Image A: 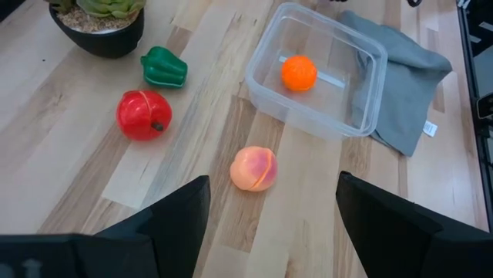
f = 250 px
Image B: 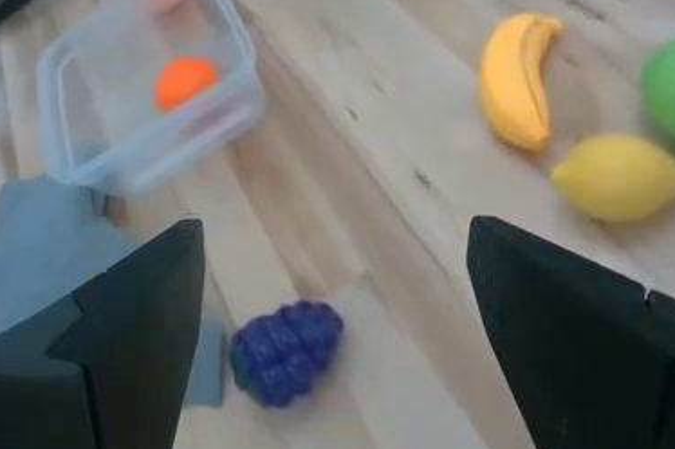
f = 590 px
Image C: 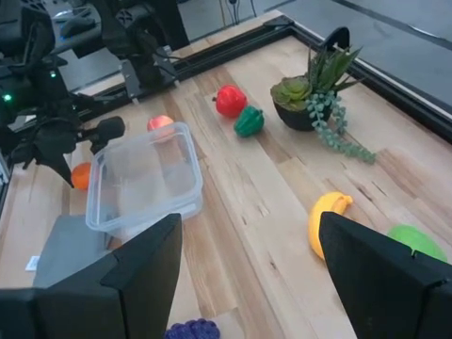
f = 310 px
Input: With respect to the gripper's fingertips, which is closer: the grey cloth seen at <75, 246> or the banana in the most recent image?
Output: The banana
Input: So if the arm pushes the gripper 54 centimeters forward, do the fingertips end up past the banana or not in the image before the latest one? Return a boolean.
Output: True
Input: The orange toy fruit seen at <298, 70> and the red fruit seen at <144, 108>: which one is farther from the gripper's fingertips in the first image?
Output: The orange toy fruit
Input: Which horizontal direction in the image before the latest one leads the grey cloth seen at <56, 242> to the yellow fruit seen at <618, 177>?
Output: Right
